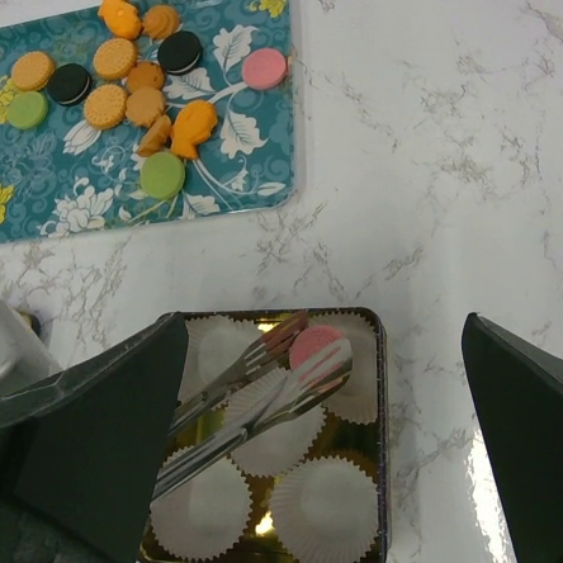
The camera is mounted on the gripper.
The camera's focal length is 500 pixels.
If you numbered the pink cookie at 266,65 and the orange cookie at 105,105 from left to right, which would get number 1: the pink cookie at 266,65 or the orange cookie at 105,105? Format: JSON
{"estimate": "the orange cookie"}
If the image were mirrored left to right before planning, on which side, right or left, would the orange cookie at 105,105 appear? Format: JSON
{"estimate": "right"}
